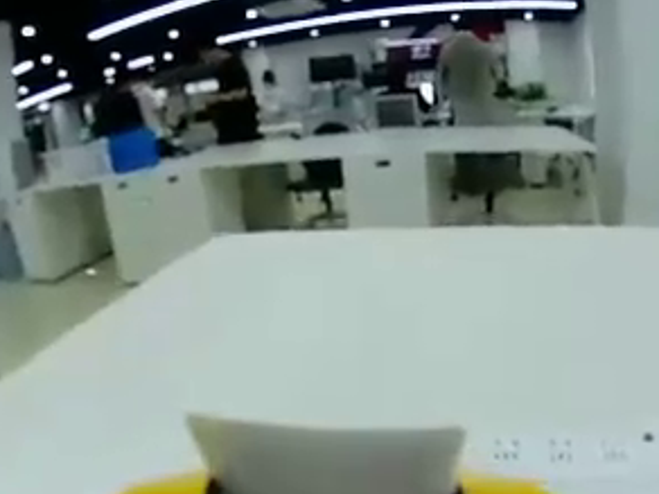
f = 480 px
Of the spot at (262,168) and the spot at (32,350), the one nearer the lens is the spot at (32,350).
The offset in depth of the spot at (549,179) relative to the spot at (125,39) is -1.41 meters.
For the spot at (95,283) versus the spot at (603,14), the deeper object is the spot at (95,283).
